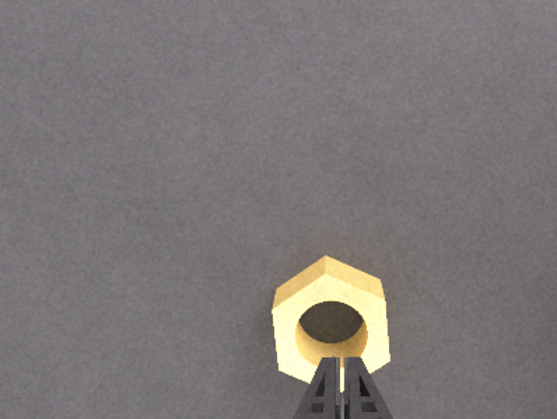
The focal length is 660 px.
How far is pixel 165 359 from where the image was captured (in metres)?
0.21

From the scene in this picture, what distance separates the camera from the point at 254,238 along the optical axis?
0.20 meters

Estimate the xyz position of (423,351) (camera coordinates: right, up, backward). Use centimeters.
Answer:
(4.6, -4.4, -20.6)

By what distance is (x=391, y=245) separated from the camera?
0.20 m

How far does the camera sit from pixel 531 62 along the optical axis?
0.600 feet

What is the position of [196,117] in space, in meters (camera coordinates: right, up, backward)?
(-0.024, 0.027, -0.194)

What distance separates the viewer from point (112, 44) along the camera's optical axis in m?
0.19

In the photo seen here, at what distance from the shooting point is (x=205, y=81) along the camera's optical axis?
0.19 meters

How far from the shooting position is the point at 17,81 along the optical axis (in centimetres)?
19.5

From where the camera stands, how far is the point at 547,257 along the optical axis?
196 millimetres

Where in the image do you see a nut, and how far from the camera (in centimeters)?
(329,286), 18.5 centimeters
